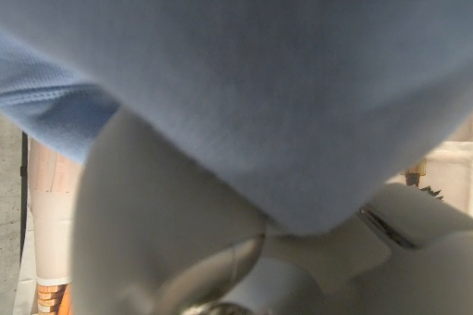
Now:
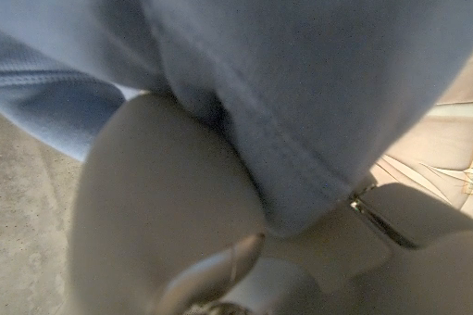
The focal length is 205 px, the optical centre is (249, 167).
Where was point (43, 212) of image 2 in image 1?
out of view
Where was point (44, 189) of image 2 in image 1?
out of view
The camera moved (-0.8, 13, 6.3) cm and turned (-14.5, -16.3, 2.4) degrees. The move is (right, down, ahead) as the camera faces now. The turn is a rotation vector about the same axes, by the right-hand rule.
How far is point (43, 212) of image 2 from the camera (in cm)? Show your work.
Match in image 1: out of view, so can't triangulate
Depth by eye ≈ 70.6 cm
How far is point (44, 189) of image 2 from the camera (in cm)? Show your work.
Match in image 1: out of view, so can't triangulate
Depth by eye ≈ 70.3 cm
